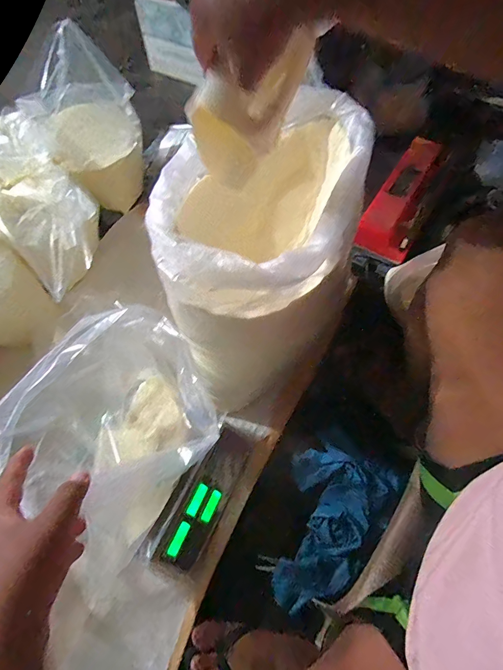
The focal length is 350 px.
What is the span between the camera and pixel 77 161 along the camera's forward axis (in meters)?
0.951

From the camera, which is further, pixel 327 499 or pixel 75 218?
pixel 75 218

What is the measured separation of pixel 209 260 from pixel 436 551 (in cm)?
36.3

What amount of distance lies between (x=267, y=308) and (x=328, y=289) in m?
0.335

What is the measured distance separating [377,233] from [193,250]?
2.188 ft

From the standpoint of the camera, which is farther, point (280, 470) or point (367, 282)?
point (367, 282)

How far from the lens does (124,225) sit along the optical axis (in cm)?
106.9

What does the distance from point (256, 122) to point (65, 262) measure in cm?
58.8

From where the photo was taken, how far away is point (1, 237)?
0.840 m

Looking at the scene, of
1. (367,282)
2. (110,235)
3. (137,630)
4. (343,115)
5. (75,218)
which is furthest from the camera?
(110,235)

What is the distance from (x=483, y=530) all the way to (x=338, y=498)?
423mm

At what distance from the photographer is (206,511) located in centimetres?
66.6

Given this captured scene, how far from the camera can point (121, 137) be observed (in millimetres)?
994

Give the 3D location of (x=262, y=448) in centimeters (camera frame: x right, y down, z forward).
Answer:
(2.4, 24.1, 73.9)

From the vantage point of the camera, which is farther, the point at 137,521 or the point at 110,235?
the point at 110,235

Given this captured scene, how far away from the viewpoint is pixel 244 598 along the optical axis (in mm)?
625

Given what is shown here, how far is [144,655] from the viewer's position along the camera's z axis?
1.967ft

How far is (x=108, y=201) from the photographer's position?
1033 millimetres

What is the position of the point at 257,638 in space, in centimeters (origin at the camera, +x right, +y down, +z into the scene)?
(1.0, 51.2, 58.9)

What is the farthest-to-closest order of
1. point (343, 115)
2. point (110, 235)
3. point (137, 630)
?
point (110, 235) > point (137, 630) > point (343, 115)

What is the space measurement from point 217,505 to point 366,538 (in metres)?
0.281

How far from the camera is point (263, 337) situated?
29.21 inches

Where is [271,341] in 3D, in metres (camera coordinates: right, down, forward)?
(0.044, 0.015, 0.753)
